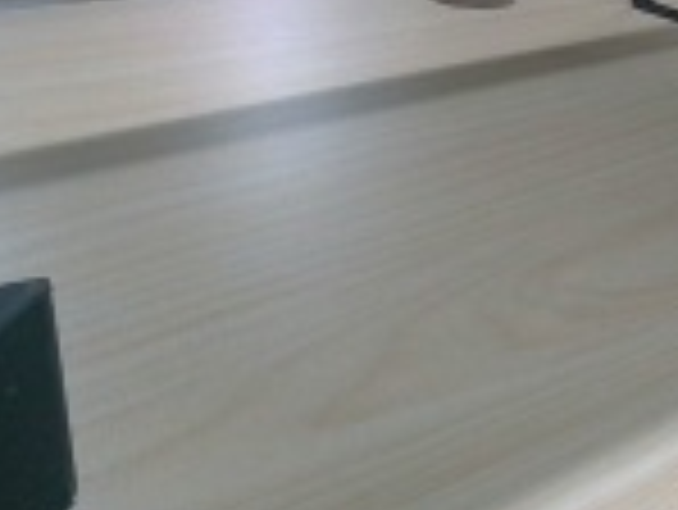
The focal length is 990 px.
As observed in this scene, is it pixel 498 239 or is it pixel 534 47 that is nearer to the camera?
pixel 498 239

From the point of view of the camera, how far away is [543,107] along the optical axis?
45.9 cm

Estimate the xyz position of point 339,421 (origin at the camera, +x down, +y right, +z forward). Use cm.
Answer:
(4.2, 0.1, 25.2)

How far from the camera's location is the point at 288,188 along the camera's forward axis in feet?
1.227

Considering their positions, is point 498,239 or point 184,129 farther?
point 184,129

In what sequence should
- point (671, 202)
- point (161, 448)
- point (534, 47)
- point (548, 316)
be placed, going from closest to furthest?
1. point (161, 448)
2. point (548, 316)
3. point (671, 202)
4. point (534, 47)

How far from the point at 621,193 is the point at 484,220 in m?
0.062

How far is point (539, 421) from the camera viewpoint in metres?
0.252

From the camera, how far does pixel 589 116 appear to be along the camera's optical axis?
448mm

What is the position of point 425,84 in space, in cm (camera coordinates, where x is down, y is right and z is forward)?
(-8.3, 4.3, 48.1)

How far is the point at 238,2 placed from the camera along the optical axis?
608mm

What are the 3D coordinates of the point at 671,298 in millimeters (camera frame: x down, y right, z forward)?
(14, 106, 305)

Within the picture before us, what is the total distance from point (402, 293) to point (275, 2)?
1.149ft

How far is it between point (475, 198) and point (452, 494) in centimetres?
16.1

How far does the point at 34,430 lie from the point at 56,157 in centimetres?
32.0

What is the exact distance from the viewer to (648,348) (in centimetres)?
28.1

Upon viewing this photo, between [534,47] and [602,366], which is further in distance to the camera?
[534,47]

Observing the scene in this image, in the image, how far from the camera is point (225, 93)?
46.2cm

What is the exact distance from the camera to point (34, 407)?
0.304 ft

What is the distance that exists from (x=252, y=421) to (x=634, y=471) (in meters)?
0.095

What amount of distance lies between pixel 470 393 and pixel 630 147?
0.196m

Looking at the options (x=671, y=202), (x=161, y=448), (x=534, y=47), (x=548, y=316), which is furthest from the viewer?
(x=534, y=47)

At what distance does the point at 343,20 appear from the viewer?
0.574 m
